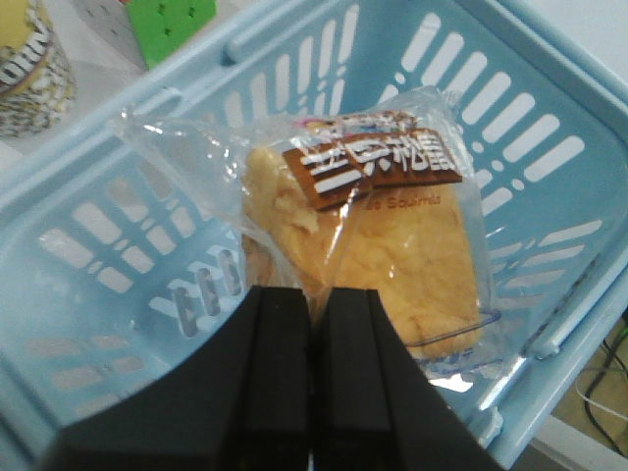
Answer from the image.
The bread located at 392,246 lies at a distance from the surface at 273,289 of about 0.05 m.
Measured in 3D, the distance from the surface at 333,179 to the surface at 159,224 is 0.21 m.
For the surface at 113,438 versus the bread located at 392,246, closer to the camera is the surface at 113,438.
